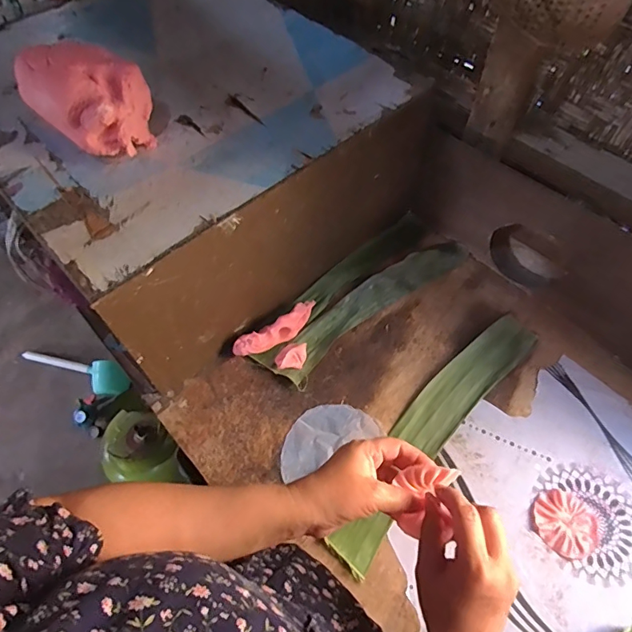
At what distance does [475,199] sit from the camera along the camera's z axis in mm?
739

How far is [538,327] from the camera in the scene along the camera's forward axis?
2.247ft

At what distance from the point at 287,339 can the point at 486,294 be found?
32.5cm

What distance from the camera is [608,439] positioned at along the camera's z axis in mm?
597

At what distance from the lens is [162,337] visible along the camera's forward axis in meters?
0.546

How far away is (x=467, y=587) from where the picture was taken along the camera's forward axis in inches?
12.63

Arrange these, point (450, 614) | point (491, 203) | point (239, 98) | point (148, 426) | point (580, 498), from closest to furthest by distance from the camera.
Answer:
point (450, 614), point (580, 498), point (239, 98), point (491, 203), point (148, 426)

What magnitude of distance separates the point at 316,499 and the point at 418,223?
565 mm

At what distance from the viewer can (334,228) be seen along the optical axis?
0.673 m

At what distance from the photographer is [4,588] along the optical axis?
0.240 meters

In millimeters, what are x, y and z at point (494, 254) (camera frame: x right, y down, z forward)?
(309, -106, 777)

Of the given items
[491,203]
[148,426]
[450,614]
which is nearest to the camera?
[450,614]

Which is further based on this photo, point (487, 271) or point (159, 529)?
point (487, 271)

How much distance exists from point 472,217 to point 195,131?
0.458 m

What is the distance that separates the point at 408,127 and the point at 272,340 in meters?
0.357

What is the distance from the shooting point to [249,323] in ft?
2.210

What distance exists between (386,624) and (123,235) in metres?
0.511

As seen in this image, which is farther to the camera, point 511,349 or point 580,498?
point 511,349

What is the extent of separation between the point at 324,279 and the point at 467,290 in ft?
0.763

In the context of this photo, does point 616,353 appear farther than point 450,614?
Yes

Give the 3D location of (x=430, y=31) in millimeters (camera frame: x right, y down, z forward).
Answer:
(204, -508, 802)

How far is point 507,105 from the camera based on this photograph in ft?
2.043

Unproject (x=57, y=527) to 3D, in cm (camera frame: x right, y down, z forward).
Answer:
(-16.8, 13.8, 29.3)
